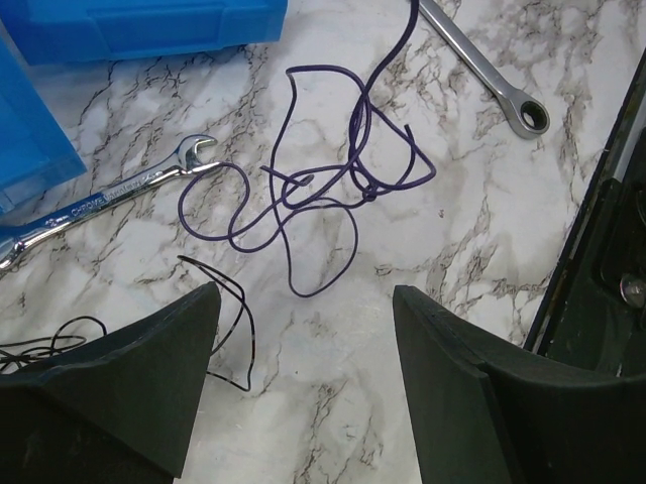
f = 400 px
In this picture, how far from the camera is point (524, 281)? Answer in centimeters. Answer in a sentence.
Point (524, 281) sits about 31.1 cm away.

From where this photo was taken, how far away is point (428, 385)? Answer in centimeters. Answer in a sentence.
It's 10.9 cm away.

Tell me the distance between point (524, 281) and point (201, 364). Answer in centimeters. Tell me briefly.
Approximately 26.9 cm.

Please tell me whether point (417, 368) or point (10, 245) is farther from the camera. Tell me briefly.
point (10, 245)

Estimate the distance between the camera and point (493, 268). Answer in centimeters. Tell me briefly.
Looks like 30.6 cm.

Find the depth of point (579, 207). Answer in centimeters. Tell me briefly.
About 34.8 cm from the camera.

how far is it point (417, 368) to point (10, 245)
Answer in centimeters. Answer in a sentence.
I get 22.8 cm.

